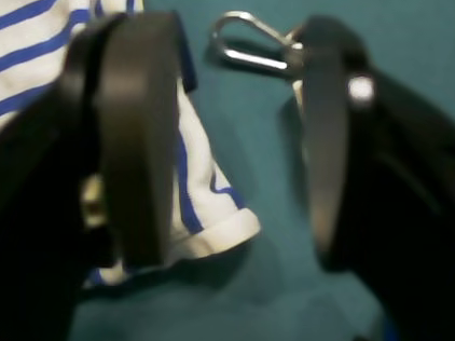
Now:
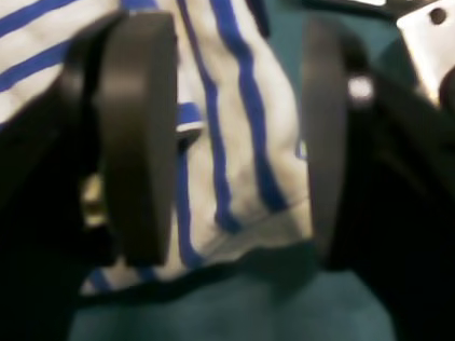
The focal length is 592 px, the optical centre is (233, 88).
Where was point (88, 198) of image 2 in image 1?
on the gripper
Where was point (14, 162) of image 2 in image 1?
on the gripper
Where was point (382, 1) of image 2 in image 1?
[283, 65]
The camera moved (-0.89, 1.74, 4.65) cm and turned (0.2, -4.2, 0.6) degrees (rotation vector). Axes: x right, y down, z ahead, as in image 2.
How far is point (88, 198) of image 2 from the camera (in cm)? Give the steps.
Match in image 1: it moves with the camera, so can't triangulate
Depth by eye ≈ 9.1 cm
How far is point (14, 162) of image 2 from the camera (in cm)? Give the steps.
Match in image 1: it moves with the camera, so can't triangulate
Depth by eye ≈ 7.9 cm
